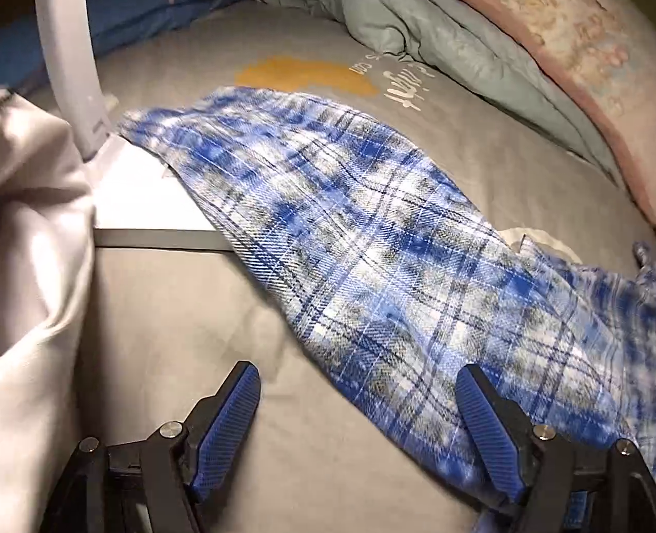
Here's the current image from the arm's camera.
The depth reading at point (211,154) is 16 centimetres.
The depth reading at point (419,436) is 11 centimetres.
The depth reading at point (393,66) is 35 centimetres.
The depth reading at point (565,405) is 9 centimetres.
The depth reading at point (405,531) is 9 centimetres.
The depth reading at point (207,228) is 14 centimetres.
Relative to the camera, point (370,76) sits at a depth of 31 centimetres.
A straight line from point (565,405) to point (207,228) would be 18 centimetres long.
